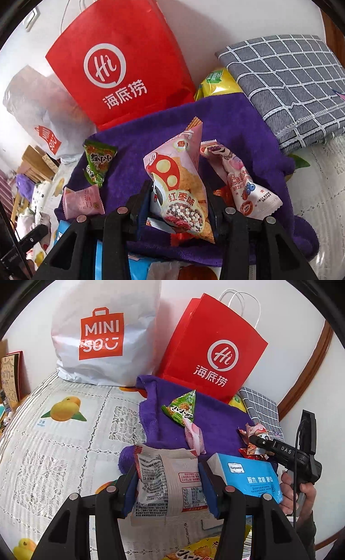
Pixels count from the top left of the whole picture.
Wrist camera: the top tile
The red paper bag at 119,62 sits 7.2 in from the camera.
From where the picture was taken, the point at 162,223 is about 3.4 in away.
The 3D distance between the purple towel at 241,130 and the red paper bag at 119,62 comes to 8.0 in.
